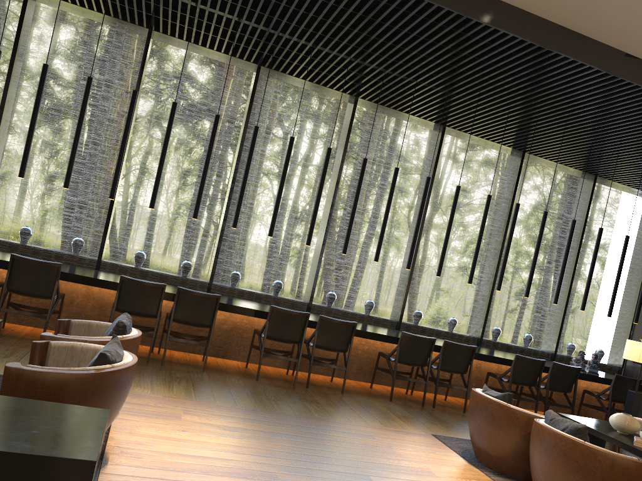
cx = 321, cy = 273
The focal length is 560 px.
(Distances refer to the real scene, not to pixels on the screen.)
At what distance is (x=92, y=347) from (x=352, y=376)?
4.38 metres

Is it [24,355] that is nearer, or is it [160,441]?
[160,441]

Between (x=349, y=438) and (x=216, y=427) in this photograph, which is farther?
(x=349, y=438)

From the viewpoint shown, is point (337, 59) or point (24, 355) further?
point (337, 59)

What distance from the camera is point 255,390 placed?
555 cm

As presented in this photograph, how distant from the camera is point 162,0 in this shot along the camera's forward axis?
636cm

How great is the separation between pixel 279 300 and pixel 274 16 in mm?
3843

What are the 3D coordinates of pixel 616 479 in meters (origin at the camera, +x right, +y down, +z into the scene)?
(1.92, 1.34, 3.60)

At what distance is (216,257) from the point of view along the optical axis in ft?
25.7

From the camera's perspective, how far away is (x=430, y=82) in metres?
7.15

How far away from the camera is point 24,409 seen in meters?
2.22

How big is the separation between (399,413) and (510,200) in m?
4.76

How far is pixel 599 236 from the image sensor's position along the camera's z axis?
822 cm

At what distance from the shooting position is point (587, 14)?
5145 millimetres

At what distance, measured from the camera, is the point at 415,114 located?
8.43m

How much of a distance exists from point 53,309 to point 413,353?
13.0 ft

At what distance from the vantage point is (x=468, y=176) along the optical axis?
29.3 ft

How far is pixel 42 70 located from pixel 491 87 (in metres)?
5.12

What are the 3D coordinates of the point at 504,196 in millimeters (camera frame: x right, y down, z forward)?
(3084, -1296, 9333)

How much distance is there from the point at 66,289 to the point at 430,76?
5018 millimetres

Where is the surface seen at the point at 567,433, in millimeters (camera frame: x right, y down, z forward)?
(1693, 1097, 3808)

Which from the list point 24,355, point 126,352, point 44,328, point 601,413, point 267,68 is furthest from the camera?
point 601,413

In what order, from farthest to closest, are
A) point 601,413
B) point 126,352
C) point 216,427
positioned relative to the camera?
point 601,413
point 216,427
point 126,352
